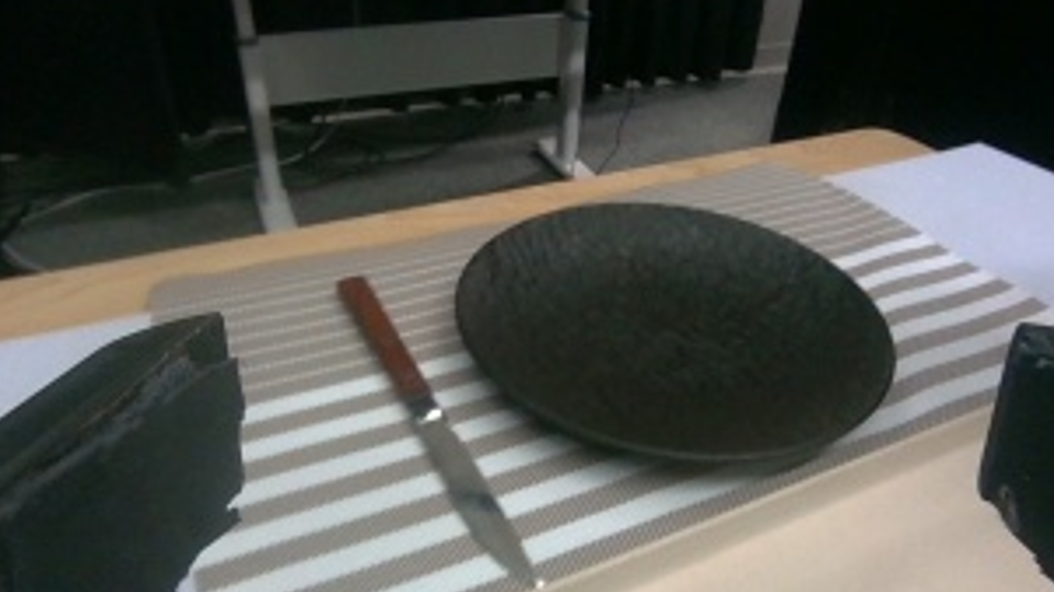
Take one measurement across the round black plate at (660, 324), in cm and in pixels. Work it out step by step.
Actual size ≈ 20.1 cm
Edge pixels: (458, 301), (891, 363)
Size in pixels = √((891 - 458)² + (363 - 301)²) = 437 px
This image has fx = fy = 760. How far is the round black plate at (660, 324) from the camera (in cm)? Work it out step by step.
Distance from the camera = focal length · actual size / size in pixels = 760 · 20.1 / 437 = 35.0 cm
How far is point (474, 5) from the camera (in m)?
2.08
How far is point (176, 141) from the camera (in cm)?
155.3
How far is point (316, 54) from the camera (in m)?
1.65
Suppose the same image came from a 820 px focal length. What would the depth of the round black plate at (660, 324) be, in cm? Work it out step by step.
Distance from the camera = focal length · actual size / size in pixels = 820 · 20.1 / 437 = 37.7 cm
